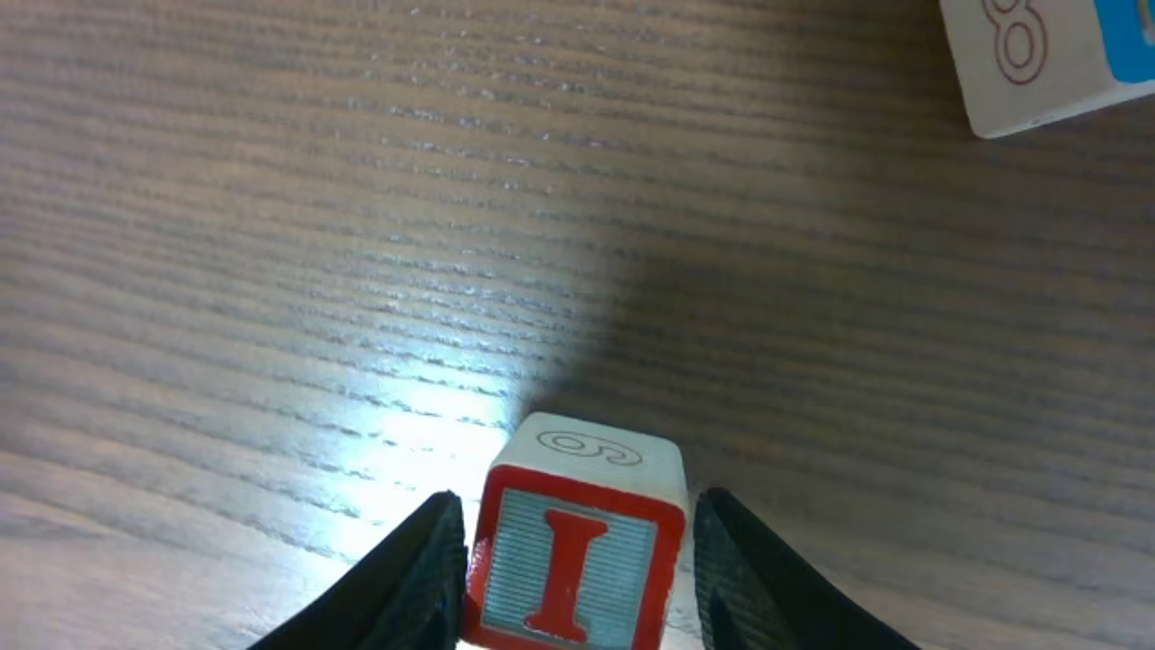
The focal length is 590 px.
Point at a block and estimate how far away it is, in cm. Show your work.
Location: (583, 499)
Edges: (479, 523), (675, 562)
Size in the image = √((675 - 479)² + (562 - 523)²) = 200 px
True size ≈ 2.9 cm
Distance = focal length × true size / size in the image = 590 × 2.9 / 200 = 8.6 cm
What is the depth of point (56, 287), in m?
0.128
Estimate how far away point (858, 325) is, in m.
0.106
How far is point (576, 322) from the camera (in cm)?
11.3
